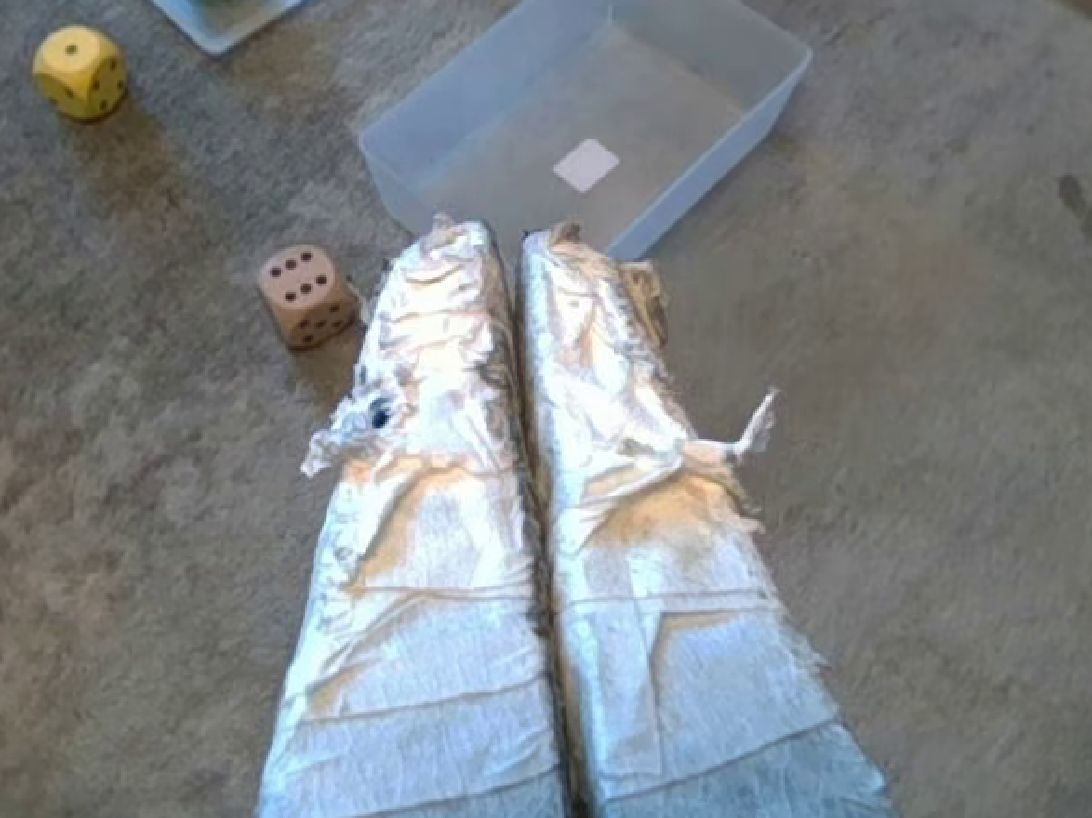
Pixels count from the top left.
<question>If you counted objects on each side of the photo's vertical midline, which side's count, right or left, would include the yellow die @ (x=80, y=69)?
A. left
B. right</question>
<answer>A</answer>
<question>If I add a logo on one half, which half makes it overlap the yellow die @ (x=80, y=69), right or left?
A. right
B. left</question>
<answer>B</answer>
